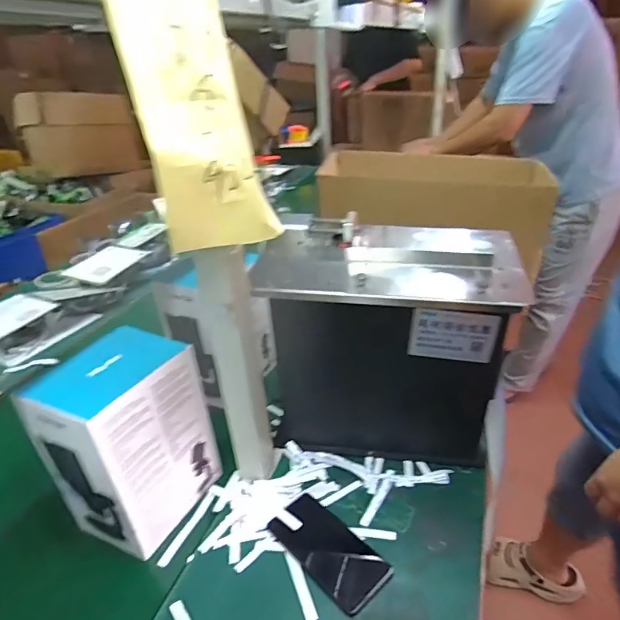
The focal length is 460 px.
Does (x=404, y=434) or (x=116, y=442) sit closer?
(x=116, y=442)

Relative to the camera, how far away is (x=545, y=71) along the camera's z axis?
1.277 m

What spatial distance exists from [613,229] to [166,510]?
1.603 m

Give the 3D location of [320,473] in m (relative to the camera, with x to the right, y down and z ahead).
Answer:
(0.016, 0.244, 0.660)

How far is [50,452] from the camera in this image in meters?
0.543

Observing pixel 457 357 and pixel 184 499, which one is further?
pixel 184 499

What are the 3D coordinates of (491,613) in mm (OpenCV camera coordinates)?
(478, 805, 1106)

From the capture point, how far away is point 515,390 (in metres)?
1.897

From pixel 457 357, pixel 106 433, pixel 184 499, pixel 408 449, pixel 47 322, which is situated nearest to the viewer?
pixel 106 433

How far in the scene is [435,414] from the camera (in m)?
0.638

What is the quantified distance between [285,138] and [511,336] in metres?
1.476

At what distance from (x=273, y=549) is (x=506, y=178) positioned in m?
1.010

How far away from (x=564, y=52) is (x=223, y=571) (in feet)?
4.868

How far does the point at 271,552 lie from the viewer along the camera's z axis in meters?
0.559

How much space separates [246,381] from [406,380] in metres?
0.227

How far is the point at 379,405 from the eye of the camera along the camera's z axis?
0.673 metres

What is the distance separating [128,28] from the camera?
35.8cm

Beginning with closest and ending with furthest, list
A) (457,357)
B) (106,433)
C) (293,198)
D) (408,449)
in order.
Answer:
(106,433) → (457,357) → (408,449) → (293,198)

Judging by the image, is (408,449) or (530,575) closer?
(408,449)

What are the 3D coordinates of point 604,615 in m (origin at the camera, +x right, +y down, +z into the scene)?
(0.810, 0.842, 1.120)

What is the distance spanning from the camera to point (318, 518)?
1.925 ft

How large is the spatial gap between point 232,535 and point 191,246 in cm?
37.6

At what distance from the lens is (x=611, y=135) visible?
4.326ft
